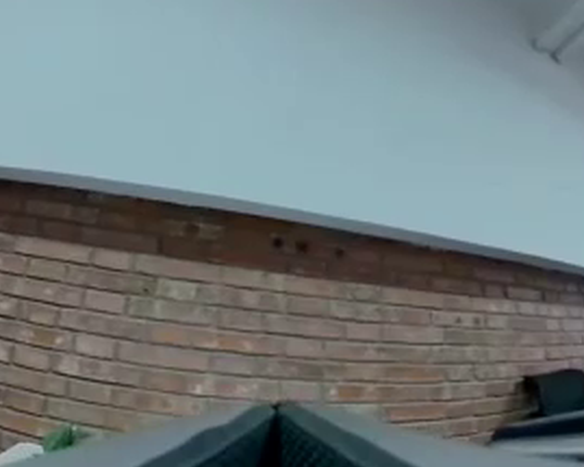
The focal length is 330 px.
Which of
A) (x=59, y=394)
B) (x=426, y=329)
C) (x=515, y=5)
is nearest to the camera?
(x=59, y=394)

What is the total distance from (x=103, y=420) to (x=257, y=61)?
3.534ft

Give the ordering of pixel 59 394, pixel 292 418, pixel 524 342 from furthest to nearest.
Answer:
pixel 524 342 > pixel 59 394 > pixel 292 418

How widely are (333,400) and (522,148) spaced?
1193 millimetres

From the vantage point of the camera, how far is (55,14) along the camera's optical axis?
815mm

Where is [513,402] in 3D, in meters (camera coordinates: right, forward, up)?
(0.791, 0.964, -0.588)

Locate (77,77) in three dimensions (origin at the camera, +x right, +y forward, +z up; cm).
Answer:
(-59.5, 76.8, 44.7)

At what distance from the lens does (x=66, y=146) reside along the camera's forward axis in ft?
2.309

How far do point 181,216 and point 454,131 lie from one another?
950 millimetres

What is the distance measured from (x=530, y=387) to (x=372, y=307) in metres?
0.658

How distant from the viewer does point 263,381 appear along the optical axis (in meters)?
0.790

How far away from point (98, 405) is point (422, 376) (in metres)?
0.898

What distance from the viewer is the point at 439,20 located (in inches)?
51.11

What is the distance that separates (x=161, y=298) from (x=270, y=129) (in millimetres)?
532

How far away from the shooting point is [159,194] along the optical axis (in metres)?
0.774

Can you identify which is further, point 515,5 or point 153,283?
point 515,5

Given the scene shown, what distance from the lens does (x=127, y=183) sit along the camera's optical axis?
729 millimetres

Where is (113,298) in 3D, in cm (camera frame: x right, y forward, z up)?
(-45.2, 75.6, -16.4)

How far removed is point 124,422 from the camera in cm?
66.9

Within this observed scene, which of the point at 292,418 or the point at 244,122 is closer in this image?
the point at 292,418

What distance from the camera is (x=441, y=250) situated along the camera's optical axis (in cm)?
105.9

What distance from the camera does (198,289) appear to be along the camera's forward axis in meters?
0.820
